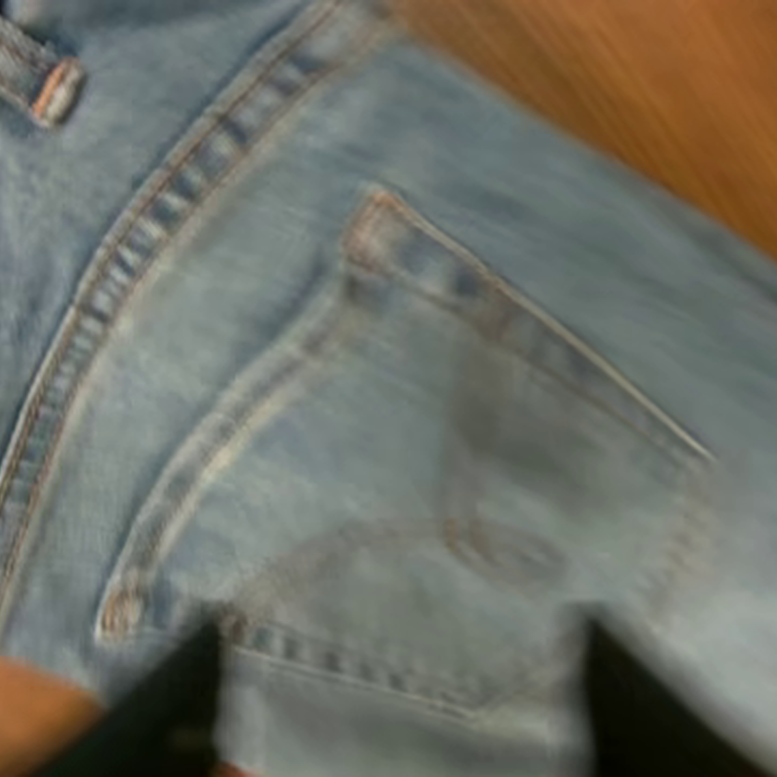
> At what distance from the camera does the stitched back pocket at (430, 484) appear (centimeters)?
22.3 centimeters, roughly.
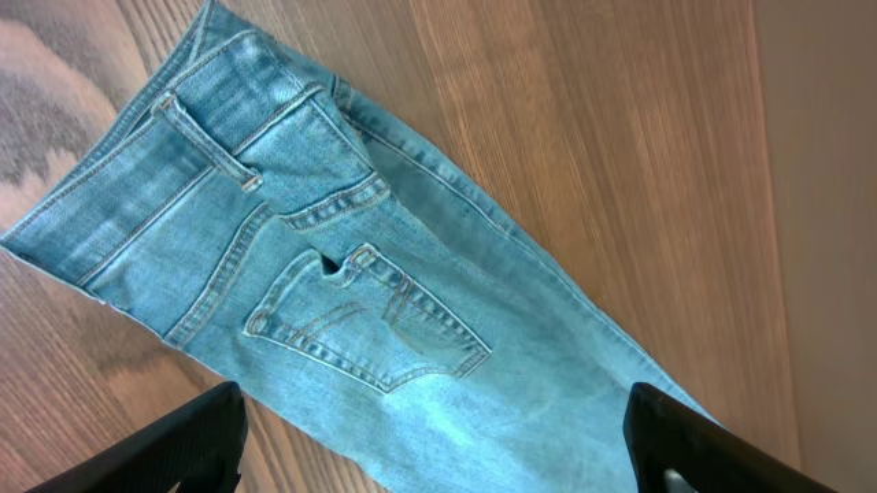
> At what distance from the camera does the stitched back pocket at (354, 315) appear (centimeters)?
30.7 centimeters, roughly.
